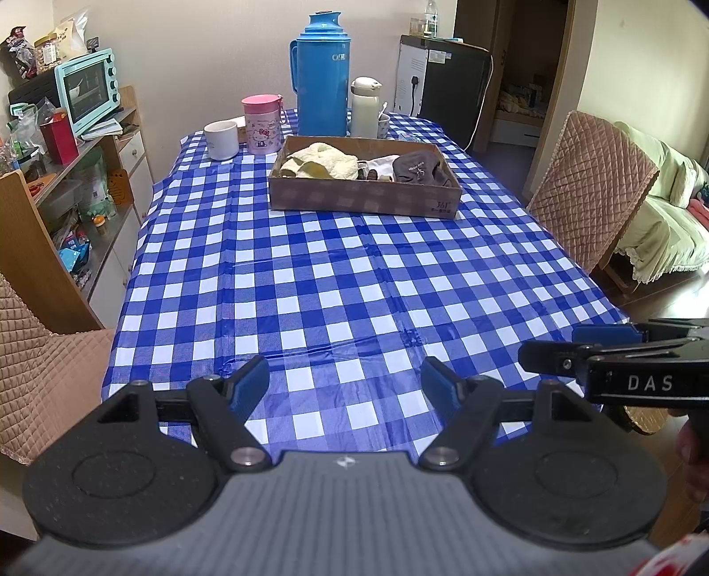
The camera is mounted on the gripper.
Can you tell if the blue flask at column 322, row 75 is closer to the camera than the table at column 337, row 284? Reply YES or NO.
NO

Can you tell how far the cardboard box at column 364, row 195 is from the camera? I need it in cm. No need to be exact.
56 cm

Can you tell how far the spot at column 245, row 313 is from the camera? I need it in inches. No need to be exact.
16 in

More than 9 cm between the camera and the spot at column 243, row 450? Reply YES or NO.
NO

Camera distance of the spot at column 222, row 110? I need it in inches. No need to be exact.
51 in

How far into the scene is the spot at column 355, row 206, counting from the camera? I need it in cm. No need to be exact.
57 cm

